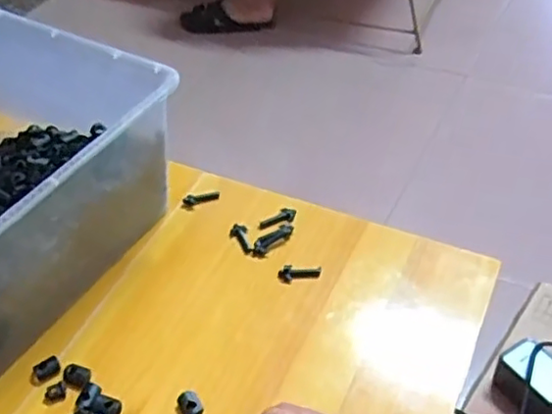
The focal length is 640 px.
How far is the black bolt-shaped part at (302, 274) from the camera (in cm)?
55.7
